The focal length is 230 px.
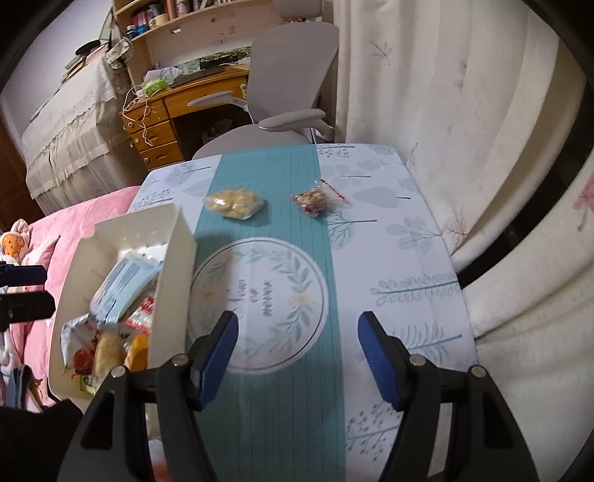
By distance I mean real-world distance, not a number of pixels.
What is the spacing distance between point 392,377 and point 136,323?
0.307m

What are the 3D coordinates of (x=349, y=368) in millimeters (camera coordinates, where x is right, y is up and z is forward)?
(61, -137, 246)

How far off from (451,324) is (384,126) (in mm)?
469

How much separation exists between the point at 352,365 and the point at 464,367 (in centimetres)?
17.1

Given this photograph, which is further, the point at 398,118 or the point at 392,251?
the point at 398,118

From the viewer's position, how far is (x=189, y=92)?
85.9 centimetres

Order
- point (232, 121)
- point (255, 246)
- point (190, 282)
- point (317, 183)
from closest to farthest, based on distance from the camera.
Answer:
1. point (190, 282)
2. point (255, 246)
3. point (317, 183)
4. point (232, 121)

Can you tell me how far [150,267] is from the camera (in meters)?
0.290

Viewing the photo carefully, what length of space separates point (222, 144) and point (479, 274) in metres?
0.993

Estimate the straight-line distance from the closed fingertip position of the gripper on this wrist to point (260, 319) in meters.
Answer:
0.170

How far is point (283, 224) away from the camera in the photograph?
14.48 inches

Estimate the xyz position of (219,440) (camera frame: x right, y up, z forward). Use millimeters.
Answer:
(-97, -228, 197)

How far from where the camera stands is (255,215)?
381mm

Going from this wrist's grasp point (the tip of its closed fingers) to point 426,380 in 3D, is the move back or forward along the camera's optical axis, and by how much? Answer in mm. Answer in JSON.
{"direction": "back", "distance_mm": 67}

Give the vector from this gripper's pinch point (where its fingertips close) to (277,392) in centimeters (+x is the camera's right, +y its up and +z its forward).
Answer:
(-2.5, -12.6, 10.5)

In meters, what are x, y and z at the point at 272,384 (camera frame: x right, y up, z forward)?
(-0.031, -0.154, 0.240)

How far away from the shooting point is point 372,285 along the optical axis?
303 mm

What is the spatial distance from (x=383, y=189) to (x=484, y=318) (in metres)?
0.295

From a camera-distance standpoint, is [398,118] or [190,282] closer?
[190,282]

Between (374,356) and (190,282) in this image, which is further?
(190,282)

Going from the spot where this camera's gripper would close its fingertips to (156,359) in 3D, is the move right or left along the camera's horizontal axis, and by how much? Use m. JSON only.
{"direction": "left", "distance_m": 0.149}

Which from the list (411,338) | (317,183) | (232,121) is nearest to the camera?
(411,338)

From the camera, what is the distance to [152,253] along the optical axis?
347mm

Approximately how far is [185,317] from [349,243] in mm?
263

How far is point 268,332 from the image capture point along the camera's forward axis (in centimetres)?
27.6

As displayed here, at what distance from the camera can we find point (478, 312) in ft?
0.796

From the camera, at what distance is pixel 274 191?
0.411m
